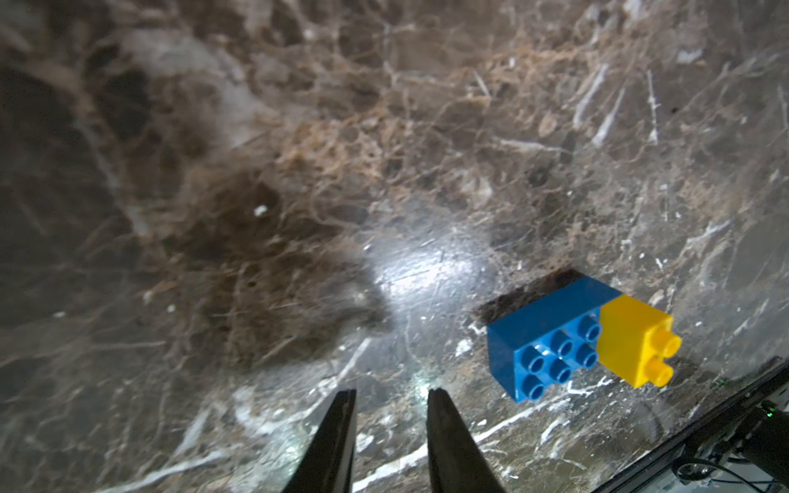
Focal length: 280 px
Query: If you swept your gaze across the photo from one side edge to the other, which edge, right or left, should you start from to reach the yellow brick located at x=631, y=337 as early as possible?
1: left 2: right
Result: 2
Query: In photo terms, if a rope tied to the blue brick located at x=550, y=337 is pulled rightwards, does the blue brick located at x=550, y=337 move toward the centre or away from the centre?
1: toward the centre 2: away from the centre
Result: 2
